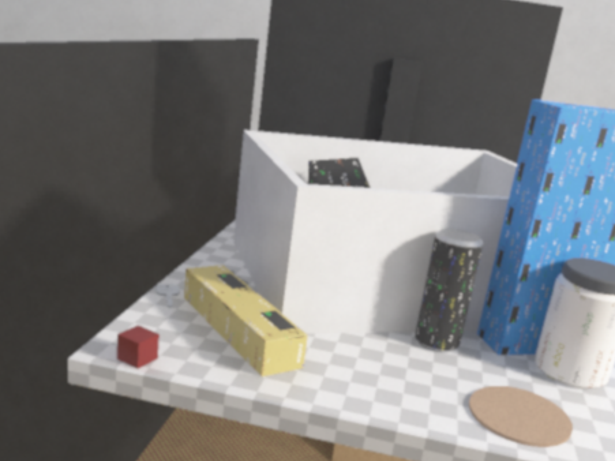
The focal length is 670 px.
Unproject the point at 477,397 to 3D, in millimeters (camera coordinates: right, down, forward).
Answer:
(170, 167, 659)

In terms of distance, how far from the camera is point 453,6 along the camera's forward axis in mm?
1276

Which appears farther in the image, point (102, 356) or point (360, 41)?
point (360, 41)

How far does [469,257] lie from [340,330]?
170 millimetres

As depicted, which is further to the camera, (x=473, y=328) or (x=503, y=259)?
(x=473, y=328)

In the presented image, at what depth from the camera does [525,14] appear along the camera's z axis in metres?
1.272

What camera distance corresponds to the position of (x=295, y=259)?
2.373 feet

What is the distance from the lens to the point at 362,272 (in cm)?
75.1

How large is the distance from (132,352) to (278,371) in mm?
141

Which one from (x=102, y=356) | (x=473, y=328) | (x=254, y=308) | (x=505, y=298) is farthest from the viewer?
(x=473, y=328)

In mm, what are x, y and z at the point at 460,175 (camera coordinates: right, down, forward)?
(245, -88, 1074)

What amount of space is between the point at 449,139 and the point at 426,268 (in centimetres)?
63.7

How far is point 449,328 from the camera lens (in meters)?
0.740

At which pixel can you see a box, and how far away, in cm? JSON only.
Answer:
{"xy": [246, 321], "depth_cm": 67.9}

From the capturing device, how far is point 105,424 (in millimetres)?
1590

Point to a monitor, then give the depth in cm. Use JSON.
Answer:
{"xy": [402, 62], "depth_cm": 128.5}

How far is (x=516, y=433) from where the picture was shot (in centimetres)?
60.6

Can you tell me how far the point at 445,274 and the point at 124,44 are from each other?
3.009 ft

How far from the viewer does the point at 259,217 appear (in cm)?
85.9

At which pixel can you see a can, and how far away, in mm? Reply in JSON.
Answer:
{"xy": [447, 289], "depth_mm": 727}
